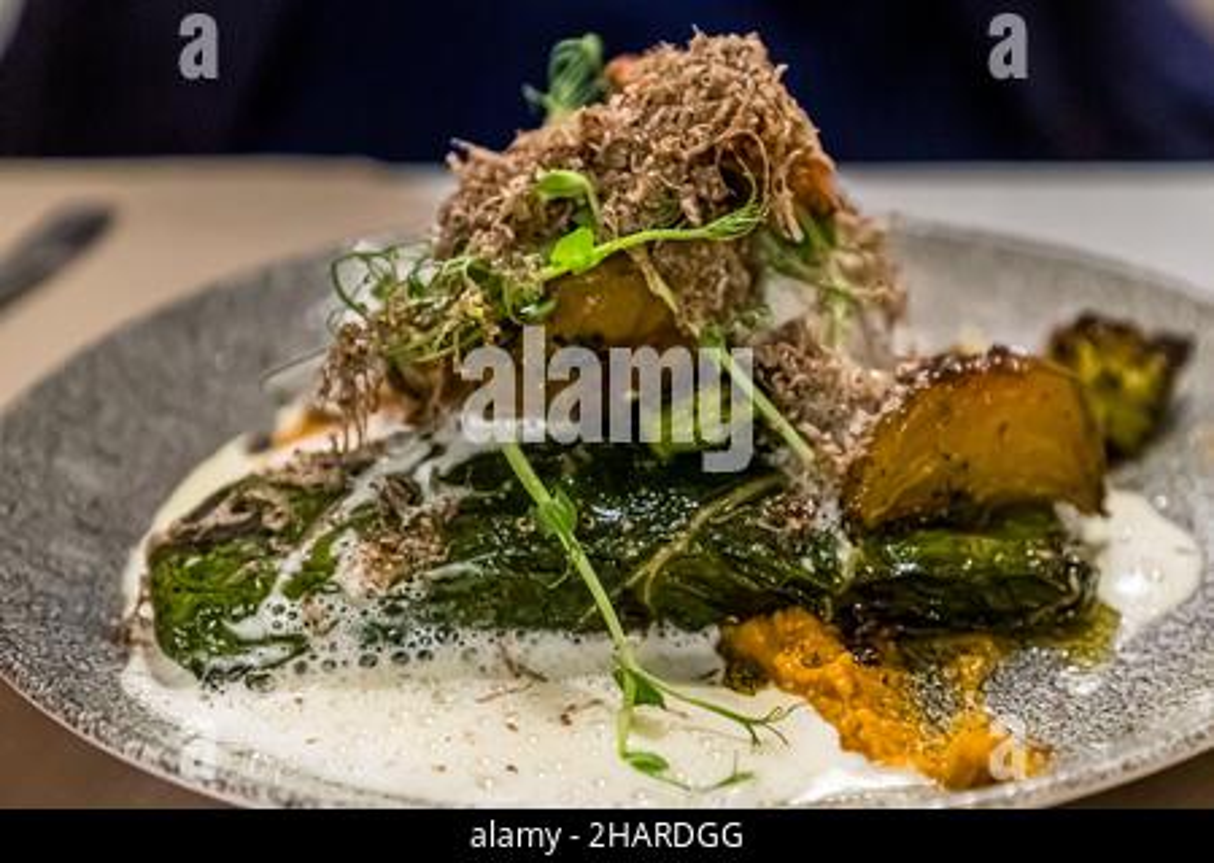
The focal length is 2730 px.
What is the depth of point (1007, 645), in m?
0.425
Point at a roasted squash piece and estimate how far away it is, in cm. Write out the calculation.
Position in the image: (977, 443)
Edge pixels: (848, 470), (1091, 419)
Size in the image = √((1091 − 848)² + (470 − 419)²) = 248 px
Actual size ≈ 3.9 cm
Depth = focal length × actual size / size in the image = 2730 × 3.9 / 248 = 42.9 cm
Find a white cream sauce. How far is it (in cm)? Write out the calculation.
Position in the image: (559, 699)
Edge pixels: (138, 699), (1199, 578)
Size in the image = √((1199 − 138)² + (699 − 578)²) = 1068 px
Actual size ≈ 15.7 cm
Depth = focal length × actual size / size in the image = 2730 × 15.7 / 1068 = 40.1 cm
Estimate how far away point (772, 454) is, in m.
0.429
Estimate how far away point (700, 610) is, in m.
0.422
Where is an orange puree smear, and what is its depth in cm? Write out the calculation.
Position in the image: (883, 699)
Edge pixels: (727, 629), (1039, 769)
Size in the image = √((1039 − 727)² + (769 − 629)²) = 342 px
Actual size ≈ 5.0 cm
Depth = focal length × actual size / size in the image = 2730 × 5.0 / 342 = 39.9 cm
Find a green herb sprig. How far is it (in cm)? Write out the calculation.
Position in the image: (624, 651)
Edge pixels: (503, 449), (721, 786)
Size in the image = √((721 − 503)² + (786 − 449)²) = 401 px
Actual size ≈ 5.9 cm
Depth = focal length × actual size / size in the image = 2730 × 5.9 / 401 = 40.2 cm
